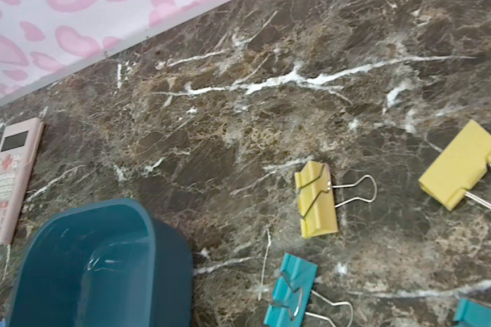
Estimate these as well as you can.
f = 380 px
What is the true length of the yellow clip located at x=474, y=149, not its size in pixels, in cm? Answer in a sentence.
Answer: I'd put the yellow clip located at x=474, y=149 at 5.2 cm.
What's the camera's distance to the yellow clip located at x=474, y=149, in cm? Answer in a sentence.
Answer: It's 24.6 cm away.
